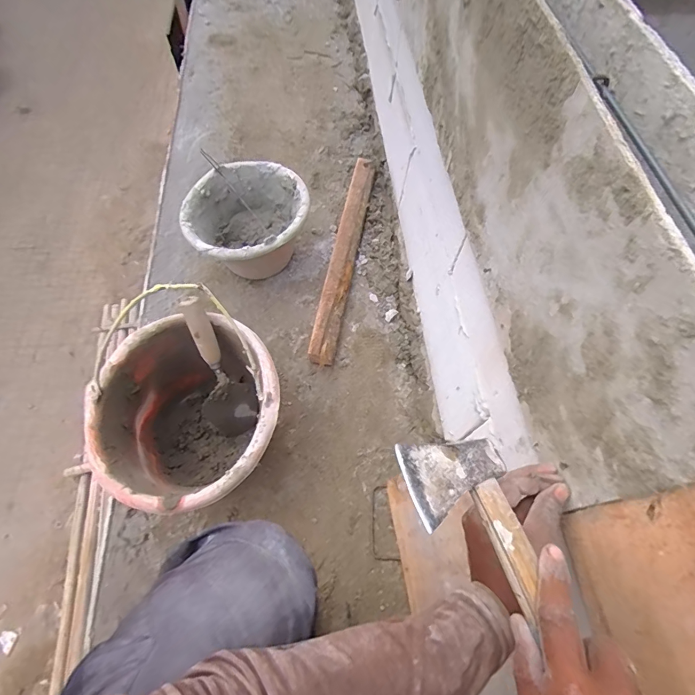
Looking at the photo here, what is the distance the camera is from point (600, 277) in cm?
31.2

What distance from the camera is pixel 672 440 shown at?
0.255 meters

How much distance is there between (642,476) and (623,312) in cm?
11.5

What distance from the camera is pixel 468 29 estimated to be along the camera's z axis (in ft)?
1.685

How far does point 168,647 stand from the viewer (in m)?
0.301

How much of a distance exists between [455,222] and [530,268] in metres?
0.264

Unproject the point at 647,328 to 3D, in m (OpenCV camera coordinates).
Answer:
(0.199, -0.013, 0.270)

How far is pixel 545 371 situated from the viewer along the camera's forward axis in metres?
0.398

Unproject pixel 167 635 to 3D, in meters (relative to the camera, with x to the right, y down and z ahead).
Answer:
(-0.135, 0.216, 0.304)

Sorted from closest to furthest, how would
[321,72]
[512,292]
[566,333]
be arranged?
[566,333] < [512,292] < [321,72]

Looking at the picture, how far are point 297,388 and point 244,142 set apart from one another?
77.1 centimetres

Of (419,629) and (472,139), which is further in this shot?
(472,139)

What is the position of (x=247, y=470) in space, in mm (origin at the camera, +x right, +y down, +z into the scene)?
(-141, 173, 573)

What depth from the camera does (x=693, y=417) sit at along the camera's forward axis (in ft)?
0.787

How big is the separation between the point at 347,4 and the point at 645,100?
1.507m

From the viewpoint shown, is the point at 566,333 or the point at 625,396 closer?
the point at 625,396

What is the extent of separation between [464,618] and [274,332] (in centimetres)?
66.4

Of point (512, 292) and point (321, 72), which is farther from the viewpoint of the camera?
point (321, 72)

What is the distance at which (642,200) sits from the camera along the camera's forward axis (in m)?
0.268

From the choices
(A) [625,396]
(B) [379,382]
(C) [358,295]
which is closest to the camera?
(A) [625,396]

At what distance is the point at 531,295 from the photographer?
1.354ft

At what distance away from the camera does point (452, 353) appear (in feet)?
2.250

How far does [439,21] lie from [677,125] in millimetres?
439
